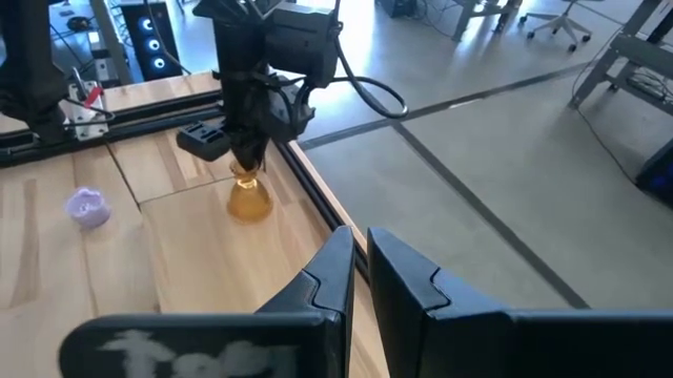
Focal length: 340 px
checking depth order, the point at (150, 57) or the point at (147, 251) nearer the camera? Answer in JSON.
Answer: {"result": "point at (147, 251)"}
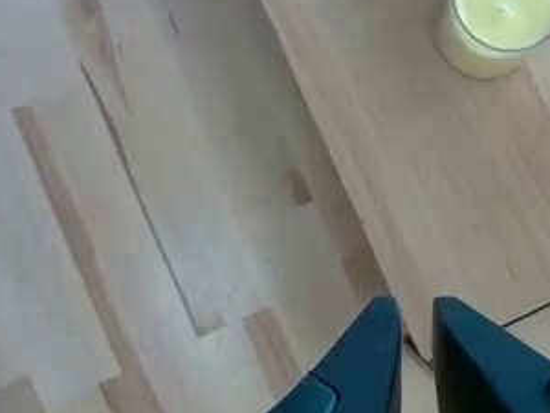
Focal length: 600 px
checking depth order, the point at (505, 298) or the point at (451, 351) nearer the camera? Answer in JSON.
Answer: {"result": "point at (451, 351)"}
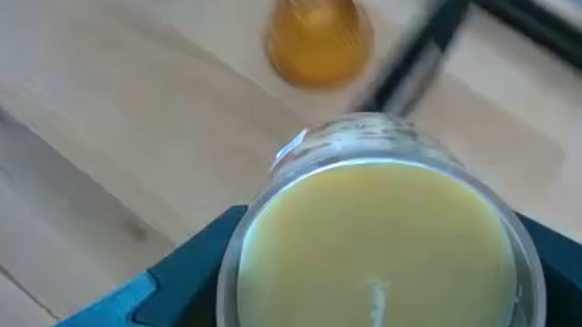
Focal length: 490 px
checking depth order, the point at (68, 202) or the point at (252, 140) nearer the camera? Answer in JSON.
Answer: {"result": "point at (252, 140)"}
